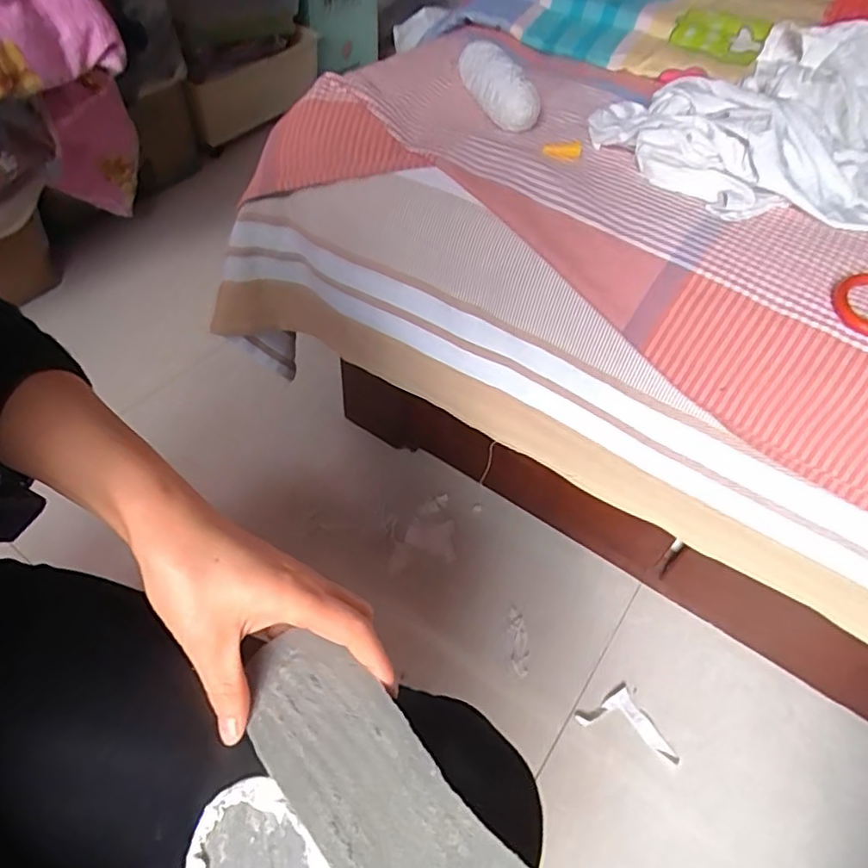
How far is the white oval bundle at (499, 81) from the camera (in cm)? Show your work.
Endpoints: (467, 44), (531, 128)
Actual size: about 10.7 cm
Size in pixels = sqrt((531 - 467)^2 + (128 - 44)^2) = 106 px
Focal length: about 610 px
Depth = focal length * actual size / size in pixels = 610 * 10.7 / 106 = 61.6 cm
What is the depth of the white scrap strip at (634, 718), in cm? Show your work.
Endpoints: (617, 684), (676, 765)
Actual size: about 12.2 cm
Size in pixels = sqrt((676 - 617)^2 + (765 - 684)^2) = 100 px
Depth = focal length * actual size / size in pixels = 610 * 12.2 / 100 = 74.4 cm
